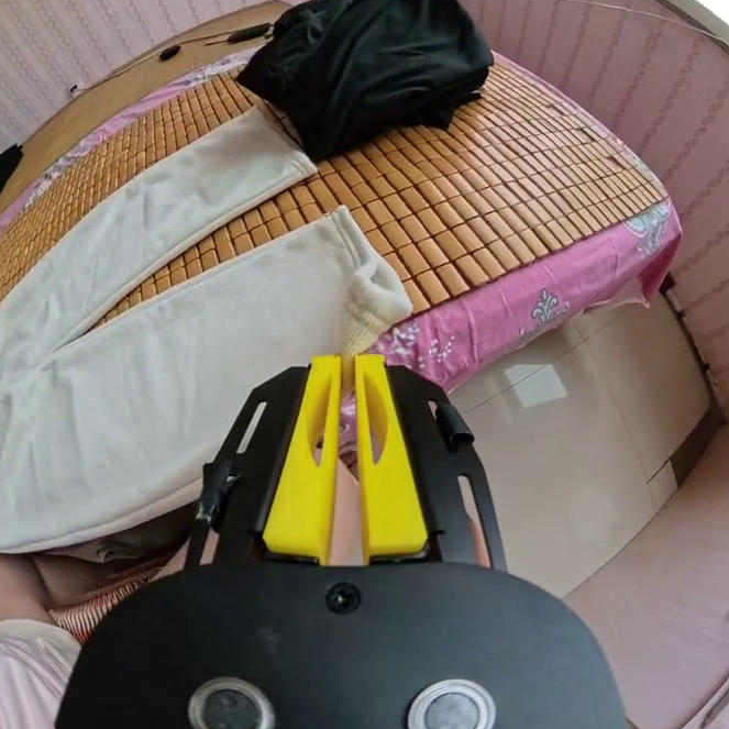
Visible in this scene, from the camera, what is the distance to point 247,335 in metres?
0.319

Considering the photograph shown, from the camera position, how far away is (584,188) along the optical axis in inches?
14.81

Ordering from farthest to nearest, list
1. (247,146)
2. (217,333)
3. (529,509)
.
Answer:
(529,509), (247,146), (217,333)

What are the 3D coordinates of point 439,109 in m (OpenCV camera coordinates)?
(0.129, -0.415, 0.396)

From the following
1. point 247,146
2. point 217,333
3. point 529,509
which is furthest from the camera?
point 529,509

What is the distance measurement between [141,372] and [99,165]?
0.670 m

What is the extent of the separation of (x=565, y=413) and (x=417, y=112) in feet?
3.014

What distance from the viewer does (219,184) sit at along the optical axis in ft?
1.310

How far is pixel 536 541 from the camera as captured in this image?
0.777 m

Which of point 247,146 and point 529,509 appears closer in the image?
point 247,146

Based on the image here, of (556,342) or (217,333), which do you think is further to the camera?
(556,342)

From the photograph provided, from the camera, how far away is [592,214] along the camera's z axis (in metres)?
0.360

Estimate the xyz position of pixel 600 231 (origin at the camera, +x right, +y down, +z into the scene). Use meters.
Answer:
(0.352, -0.191, 0.354)

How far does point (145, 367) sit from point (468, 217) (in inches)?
17.55

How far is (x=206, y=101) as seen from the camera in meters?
0.519

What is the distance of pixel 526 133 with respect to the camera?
41.5 centimetres

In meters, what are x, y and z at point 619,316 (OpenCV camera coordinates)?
(0.965, -0.174, 0.931)

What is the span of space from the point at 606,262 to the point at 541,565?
2.900 feet

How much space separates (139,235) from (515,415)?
3.339 feet

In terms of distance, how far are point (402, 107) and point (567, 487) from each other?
3.463ft

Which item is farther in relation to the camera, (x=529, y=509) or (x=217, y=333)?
(x=529, y=509)

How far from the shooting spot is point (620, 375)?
88.1 centimetres

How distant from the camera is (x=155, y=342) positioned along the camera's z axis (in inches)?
12.61
